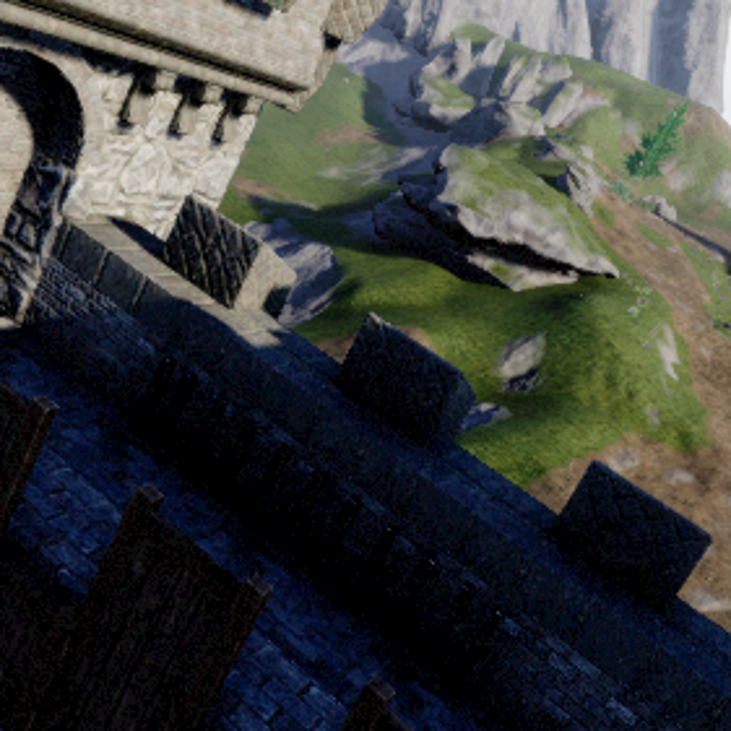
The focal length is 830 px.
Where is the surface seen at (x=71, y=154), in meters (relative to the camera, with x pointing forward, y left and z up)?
(10.56, 3.76, 2.74)

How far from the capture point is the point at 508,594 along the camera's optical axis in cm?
872

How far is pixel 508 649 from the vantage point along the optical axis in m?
8.80

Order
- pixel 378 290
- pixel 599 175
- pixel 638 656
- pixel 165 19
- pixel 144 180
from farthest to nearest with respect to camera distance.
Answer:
pixel 599 175, pixel 378 290, pixel 144 180, pixel 165 19, pixel 638 656

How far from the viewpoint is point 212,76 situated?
11.0 meters

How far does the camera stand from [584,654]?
8458 millimetres

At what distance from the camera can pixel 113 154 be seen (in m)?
11.0

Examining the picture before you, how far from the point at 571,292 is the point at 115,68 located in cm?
4293

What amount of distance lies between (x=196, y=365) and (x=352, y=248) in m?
44.6

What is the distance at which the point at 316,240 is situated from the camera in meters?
55.6

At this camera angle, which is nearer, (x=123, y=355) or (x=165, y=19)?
(x=165, y=19)

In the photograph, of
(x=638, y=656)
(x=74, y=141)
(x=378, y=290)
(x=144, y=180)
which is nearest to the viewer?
(x=638, y=656)

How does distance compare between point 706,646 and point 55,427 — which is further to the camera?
point 55,427

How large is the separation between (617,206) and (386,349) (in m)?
61.4

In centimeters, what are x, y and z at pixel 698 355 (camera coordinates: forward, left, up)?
(5002, -2025, 83)

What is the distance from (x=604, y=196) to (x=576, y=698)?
62681 millimetres

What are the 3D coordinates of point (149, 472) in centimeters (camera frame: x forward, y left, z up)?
(988, 247, -117)

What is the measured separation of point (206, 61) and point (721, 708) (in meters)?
9.42

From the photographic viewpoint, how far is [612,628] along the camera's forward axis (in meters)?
8.28

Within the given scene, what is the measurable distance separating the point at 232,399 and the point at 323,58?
5953 millimetres

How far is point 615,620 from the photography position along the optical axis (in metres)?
8.26

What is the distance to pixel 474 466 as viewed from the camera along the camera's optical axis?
9.81 meters

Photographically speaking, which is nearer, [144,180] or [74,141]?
[74,141]
